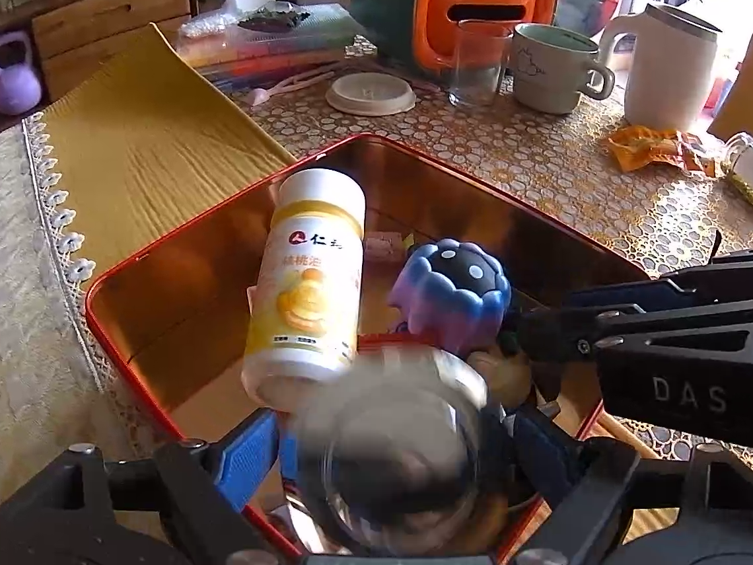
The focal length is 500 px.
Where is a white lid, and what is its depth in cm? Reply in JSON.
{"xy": [370, 93], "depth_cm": 43.6}
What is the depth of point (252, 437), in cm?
11.8
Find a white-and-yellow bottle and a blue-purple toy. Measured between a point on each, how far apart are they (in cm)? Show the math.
White-and-yellow bottle: pixel (309, 288), depth: about 19.3 cm
Blue-purple toy: pixel (456, 288), depth: about 20.2 cm
Gap across the image: about 5.8 cm
Depth gap = 20.2 - 19.3 = 0.9 cm
Straight-line distance = sqrt(gap across the image^2 + depth gap^2) = sqrt(5.8^2 + 0.9^2) = 5.9 cm
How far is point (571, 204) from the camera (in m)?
0.345
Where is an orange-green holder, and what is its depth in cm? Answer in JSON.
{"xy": [468, 10], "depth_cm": 42.2}
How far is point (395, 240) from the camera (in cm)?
26.6
